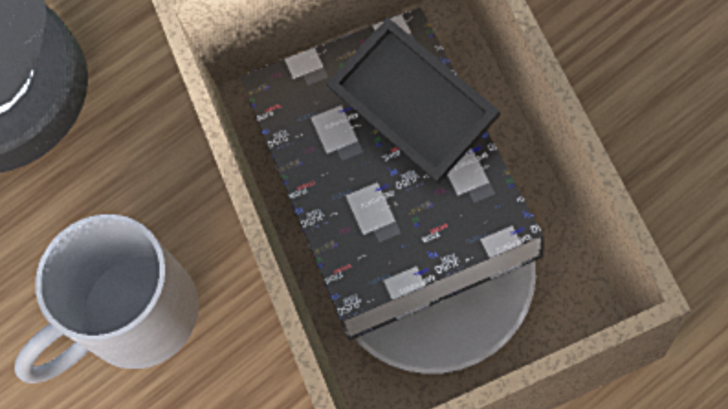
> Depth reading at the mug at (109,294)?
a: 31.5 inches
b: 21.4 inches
a
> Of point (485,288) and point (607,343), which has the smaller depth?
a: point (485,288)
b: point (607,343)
b
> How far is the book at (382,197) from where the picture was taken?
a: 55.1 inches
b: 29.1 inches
b
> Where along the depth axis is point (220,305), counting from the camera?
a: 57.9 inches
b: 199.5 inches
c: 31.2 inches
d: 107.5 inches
c
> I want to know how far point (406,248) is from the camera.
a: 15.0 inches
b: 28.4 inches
b
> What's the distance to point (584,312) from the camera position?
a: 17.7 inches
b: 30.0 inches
b
